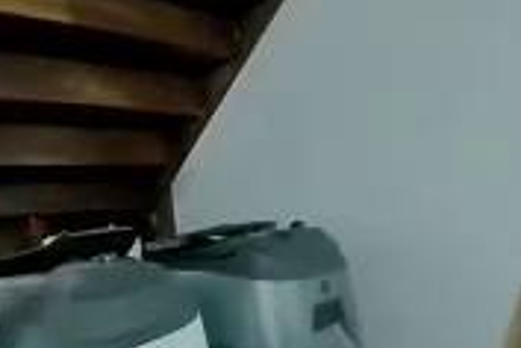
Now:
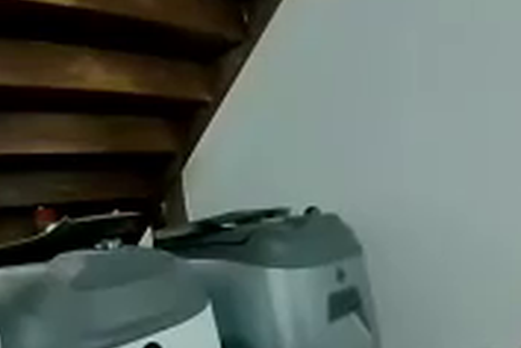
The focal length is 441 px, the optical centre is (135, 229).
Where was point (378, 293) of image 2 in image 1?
[361, 305]
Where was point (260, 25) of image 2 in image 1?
[250, 43]
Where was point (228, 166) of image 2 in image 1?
[215, 179]
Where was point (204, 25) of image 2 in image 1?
[195, 42]
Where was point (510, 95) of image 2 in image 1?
[490, 116]
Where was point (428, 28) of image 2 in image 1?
[412, 49]
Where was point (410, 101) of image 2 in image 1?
[394, 120]
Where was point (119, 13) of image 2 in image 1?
[113, 30]
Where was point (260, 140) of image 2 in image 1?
[248, 155]
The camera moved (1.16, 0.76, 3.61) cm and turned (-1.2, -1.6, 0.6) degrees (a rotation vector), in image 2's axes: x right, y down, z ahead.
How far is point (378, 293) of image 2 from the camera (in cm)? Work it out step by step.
Same point in image 1: (361, 305)
Lens distortion: too large to triangulate
Depth by eye ≈ 125.9 cm
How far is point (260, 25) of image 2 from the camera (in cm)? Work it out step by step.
Same point in image 1: (250, 43)
Lens distortion: too large to triangulate
Depth by eye ≈ 148.6 cm
